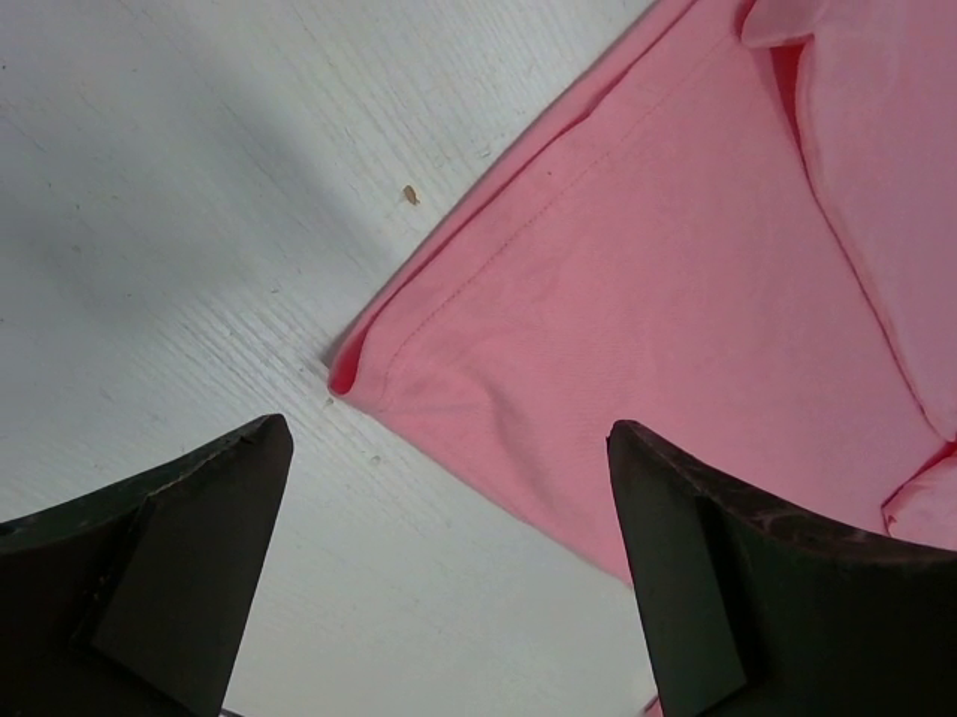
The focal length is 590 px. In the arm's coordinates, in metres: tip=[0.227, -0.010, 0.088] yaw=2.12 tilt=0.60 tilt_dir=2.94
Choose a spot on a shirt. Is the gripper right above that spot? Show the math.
Shirt: at (673, 299)
Spot straight below the gripper: (370, 333)
Offset right in the image ~ 0.136 m
Offset up in the image ~ -0.007 m, after correcting for the viewing angle (in raw pixels, the point is above the landing spot)
Image right, in the arm's axes = (cos(yaw), sin(yaw)) = (cos(2.12), sin(2.12)) = (-0.522, 0.853)
Image up, in the arm's axes = (-sin(yaw), cos(yaw)) = (-0.853, -0.522)
Move = offset right * image right + offset up * image up = 0.136 * (-0.522, 0.853) + (-0.007) * (-0.853, -0.522) = (-0.065, 0.120) m
Goal = tip + move = (0.227, -0.010) + (-0.065, 0.120) = (0.162, 0.110) m
Distance to move = sqrt((-0.065)**2 + 0.120**2) = 0.136 m
Lined up (within 0.02 m)? 0.136 >= 0.02, so no
